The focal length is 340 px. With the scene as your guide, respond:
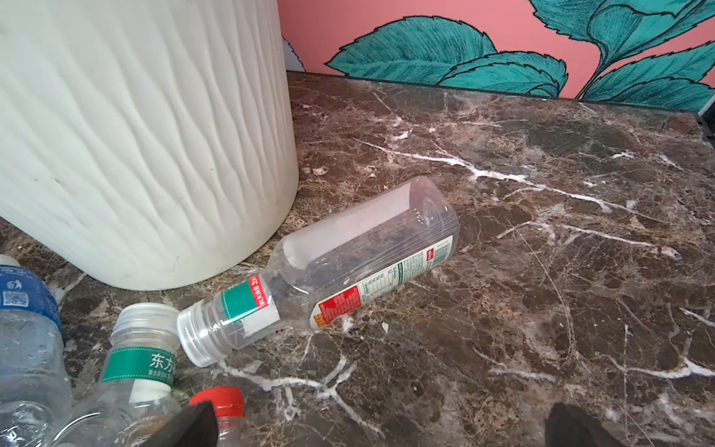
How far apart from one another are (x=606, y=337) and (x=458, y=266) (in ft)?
0.408

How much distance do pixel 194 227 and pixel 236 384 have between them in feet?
0.357

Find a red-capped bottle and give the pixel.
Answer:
[219, 401]

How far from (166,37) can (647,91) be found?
56.7cm

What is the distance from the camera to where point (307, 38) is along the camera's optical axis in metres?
0.485

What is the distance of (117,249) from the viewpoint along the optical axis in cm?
24.5

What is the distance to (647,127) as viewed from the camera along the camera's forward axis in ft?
1.304

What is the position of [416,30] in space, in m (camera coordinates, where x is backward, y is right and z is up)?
(-0.450, 0.080, 0.239)

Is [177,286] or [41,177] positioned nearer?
[41,177]

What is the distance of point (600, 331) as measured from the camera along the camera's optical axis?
258mm

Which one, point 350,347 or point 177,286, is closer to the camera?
point 350,347

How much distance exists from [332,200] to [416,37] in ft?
0.853

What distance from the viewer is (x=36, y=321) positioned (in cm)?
22.9

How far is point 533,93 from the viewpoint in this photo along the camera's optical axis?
0.475m

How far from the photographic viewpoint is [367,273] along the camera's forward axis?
0.235 metres

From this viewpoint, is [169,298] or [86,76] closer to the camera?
[86,76]

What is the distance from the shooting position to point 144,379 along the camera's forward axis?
21.2 cm

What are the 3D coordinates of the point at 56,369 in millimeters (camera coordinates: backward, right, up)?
(-211, -177, -81)
